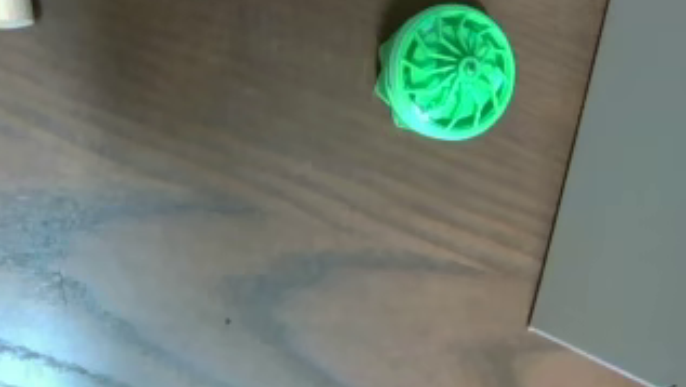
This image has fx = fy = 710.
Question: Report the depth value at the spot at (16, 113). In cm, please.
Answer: 24.9 cm

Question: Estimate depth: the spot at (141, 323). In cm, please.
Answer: 26.8 cm

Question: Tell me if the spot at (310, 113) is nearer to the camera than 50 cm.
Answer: yes

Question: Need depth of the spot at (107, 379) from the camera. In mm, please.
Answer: 265 mm

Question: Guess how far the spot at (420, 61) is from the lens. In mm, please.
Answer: 266 mm

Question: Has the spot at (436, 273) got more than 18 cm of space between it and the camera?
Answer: yes

